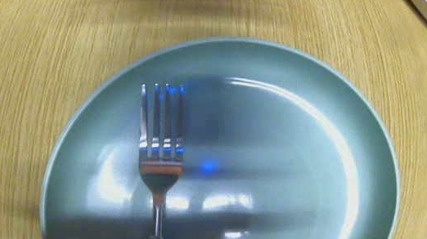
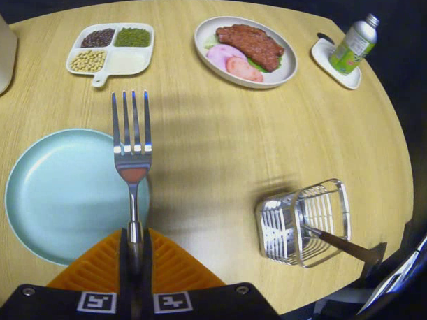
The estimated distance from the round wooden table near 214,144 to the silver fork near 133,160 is 20.3cm.
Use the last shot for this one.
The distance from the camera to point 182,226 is 29.2cm.
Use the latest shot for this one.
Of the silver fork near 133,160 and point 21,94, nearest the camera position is the silver fork near 133,160.
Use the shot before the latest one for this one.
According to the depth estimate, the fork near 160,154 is 14.0cm from the camera.
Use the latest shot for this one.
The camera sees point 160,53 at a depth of 37.1cm.
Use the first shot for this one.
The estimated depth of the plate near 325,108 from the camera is 16.5cm.
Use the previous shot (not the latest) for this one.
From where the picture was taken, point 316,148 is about 16.6cm away.
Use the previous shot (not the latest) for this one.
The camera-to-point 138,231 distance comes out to 13.9cm.
